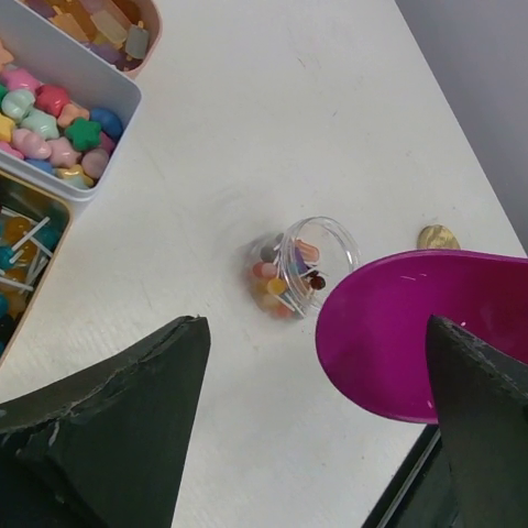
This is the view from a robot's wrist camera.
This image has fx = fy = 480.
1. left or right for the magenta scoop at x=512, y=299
right
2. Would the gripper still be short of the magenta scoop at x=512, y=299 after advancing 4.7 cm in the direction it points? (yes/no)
no
